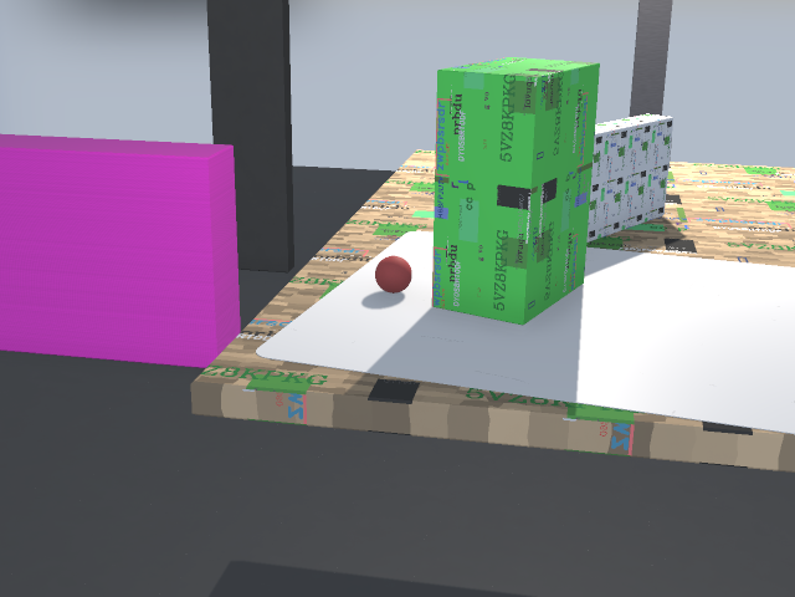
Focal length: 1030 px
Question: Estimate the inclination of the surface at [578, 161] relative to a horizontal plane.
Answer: 90°

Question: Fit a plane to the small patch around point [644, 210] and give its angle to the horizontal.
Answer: 90°

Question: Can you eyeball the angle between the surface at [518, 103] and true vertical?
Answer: 0°

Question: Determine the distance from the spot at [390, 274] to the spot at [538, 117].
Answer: 22 cm

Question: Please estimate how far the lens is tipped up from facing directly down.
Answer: 71°

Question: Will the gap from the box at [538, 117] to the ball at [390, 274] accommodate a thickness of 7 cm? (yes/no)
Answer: no

